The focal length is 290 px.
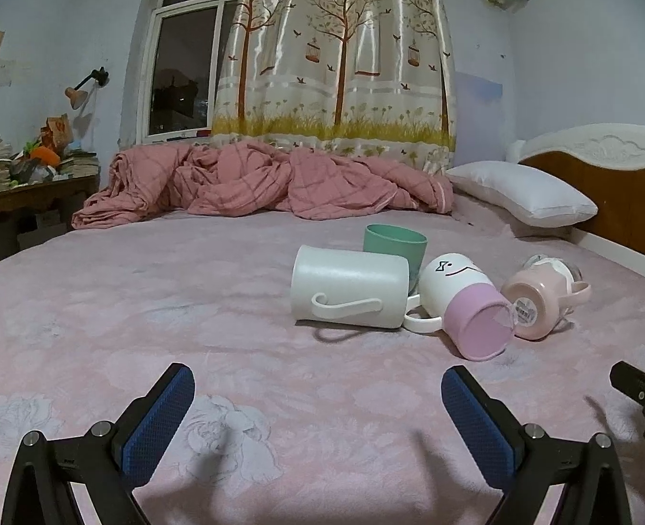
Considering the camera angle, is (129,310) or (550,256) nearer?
(129,310)

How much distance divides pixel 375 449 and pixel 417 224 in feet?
2.908

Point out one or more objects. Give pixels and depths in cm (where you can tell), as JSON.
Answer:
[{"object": "pale pink mug", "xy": [539, 301], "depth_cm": 25.3}, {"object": "wooden headboard", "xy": [628, 191]}, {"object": "green cup", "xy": [396, 246], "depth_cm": 37.0}, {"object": "cluttered desk", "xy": [16, 177]}, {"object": "white pillow", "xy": [523, 194], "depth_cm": 78.8}, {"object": "crumpled pink quilt", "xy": [260, 184], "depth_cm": 102.0}]

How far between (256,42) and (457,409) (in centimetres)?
159.3

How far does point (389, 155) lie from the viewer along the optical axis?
4.314ft

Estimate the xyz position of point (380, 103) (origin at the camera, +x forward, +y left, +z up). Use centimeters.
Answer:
(122.1, -27.5, 75.1)

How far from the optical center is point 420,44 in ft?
3.574

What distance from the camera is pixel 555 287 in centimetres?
25.4

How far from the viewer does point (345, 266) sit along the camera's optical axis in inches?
11.03

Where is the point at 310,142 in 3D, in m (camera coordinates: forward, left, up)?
(1.317, 0.054, 0.573)

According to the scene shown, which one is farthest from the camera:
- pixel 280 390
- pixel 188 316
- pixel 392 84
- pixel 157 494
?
pixel 392 84

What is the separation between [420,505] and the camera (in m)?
0.099

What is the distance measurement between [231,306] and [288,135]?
1.164m

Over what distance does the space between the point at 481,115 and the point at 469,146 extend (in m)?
0.211

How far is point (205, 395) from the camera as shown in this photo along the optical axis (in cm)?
17.2

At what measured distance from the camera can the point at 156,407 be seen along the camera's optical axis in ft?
0.239

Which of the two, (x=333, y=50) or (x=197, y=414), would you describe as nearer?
(x=197, y=414)

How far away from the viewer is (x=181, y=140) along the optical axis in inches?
52.15
